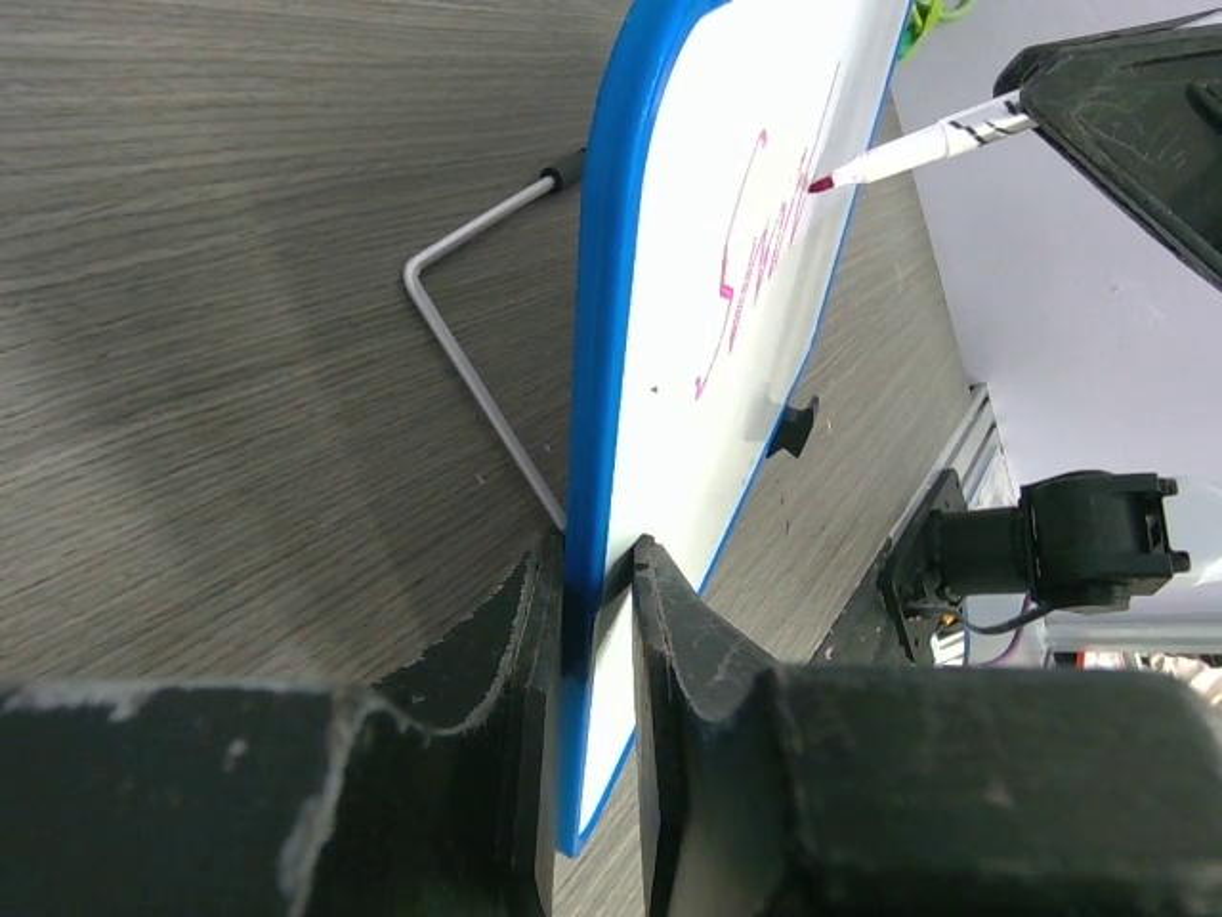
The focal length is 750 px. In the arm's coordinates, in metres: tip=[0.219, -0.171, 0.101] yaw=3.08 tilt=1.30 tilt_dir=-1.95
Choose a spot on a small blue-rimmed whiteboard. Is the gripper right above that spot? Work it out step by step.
Small blue-rimmed whiteboard: pixel (736, 100)
Spot straight below the gripper: (358, 589)
Gap right in the image ~ -0.025 m, after correcting for the viewing angle (in raw pixels, the point is right of the landing spot)
Gap up in the image ~ 0.062 m
Image right, in the arm's axes = (cos(yaw), sin(yaw)) = (cos(3.08), sin(3.08)) = (-0.998, 0.062)
Image up, in the arm's axes = (-sin(yaw), cos(yaw)) = (-0.062, -0.998)
Move = gap right * image right + gap up * image up = -0.025 * (-0.998, 0.062) + 0.062 * (-0.062, -0.998) = (0.021, -0.063) m
Goal = tip + move = (0.219, -0.171) + (0.021, -0.063) = (0.240, -0.234) m
Length of the move = sqrt(0.021**2 + (-0.063)**2) = 0.066 m
Lined up (within 0.02 m)? 0.066 >= 0.02, so no
